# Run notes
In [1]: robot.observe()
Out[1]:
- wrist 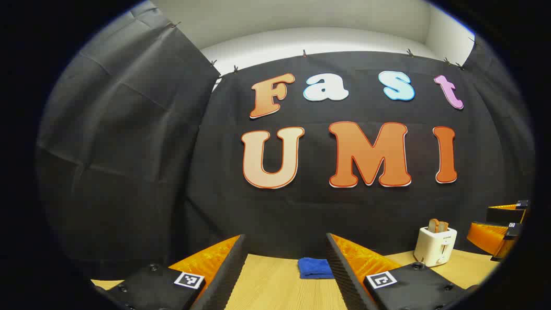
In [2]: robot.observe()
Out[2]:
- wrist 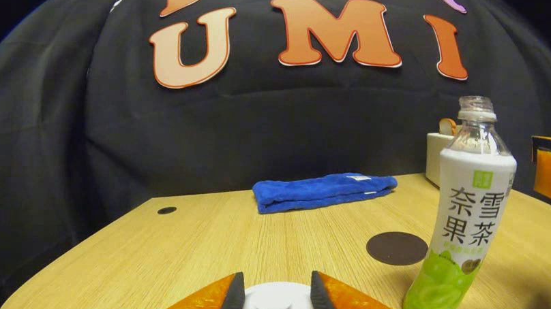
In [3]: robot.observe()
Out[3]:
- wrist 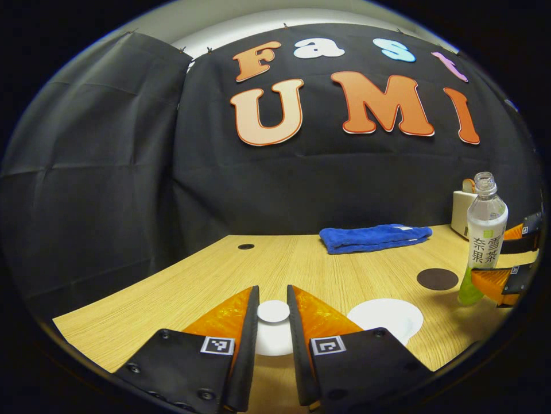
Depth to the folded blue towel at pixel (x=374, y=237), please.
48.9cm.
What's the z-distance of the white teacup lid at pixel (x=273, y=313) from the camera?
10.1cm.
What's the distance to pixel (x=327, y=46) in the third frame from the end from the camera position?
105.0cm.
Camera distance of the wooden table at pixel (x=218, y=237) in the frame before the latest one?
38.6cm.
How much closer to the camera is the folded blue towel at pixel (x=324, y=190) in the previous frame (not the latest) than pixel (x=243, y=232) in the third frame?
22.7cm.
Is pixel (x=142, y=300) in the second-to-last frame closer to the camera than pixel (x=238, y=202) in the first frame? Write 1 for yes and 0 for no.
1
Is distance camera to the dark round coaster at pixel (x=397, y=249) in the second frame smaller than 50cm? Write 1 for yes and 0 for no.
1
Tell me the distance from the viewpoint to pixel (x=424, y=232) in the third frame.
43.5cm.
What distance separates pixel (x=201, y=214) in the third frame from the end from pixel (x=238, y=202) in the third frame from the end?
24.5cm.
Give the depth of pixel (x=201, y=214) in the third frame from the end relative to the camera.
78.6cm.
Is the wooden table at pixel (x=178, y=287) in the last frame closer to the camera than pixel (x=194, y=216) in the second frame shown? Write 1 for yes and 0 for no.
1
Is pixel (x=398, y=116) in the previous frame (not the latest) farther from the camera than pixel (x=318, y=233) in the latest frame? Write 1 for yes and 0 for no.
0
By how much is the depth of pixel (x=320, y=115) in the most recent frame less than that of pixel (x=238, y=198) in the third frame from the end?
18.9cm.
